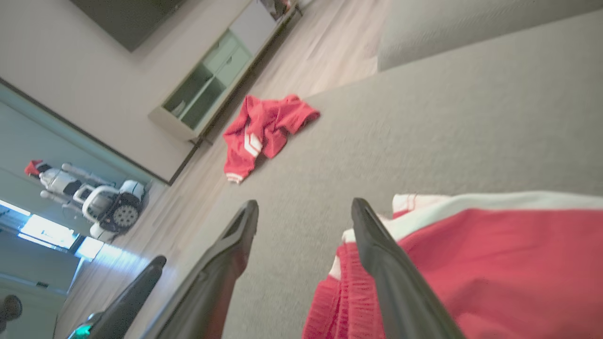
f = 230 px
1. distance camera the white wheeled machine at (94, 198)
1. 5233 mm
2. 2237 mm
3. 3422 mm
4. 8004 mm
2. 2237 mm
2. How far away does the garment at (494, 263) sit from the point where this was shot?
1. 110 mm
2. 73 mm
1. 110 mm
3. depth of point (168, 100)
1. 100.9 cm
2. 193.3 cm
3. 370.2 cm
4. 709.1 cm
2. 193.3 cm
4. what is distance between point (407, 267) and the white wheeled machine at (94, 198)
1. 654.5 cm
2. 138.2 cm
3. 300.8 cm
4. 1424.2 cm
3. 300.8 cm
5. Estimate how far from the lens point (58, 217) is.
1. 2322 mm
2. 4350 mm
1. 2322 mm
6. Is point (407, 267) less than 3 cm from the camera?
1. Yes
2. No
2. No
